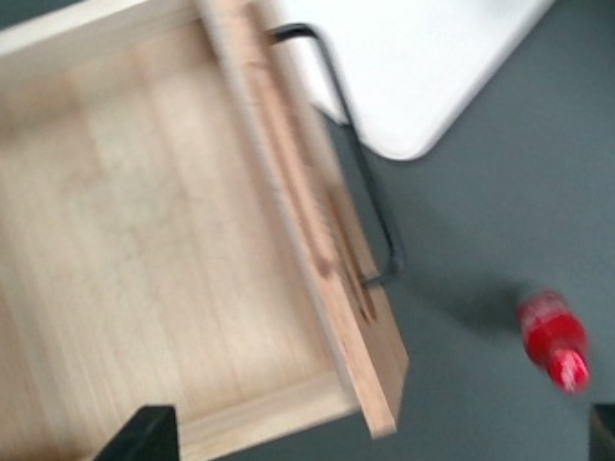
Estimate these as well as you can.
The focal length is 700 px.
Prompt: How far away does point <138, 367> sit from the point where this was shot? I need it in cm.
Response: 44.3cm

Prompt: What is the depth value of point <411, 109>? I need it in cm.
Response: 67.2cm

Prompt: camera to point <364, 28> distance pls
I need it in cm.
Response: 67.4cm

